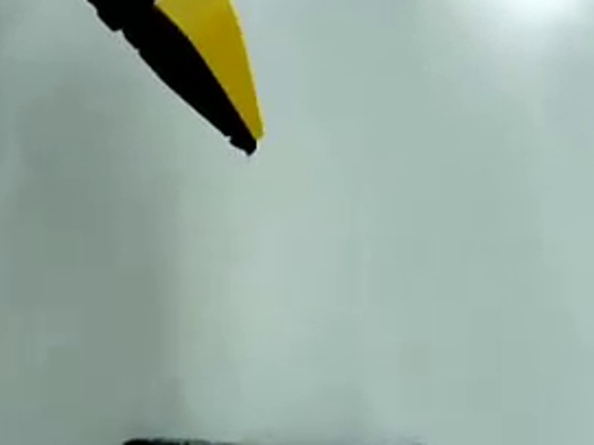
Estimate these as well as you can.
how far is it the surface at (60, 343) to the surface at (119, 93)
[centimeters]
13.8 cm.
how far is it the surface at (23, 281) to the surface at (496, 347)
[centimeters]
23.7 cm.
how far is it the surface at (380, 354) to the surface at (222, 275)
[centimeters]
8.1 cm.
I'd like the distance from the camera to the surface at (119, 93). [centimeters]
23.6 cm.
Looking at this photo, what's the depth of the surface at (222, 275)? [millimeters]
204 mm.
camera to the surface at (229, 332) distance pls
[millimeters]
194 mm.
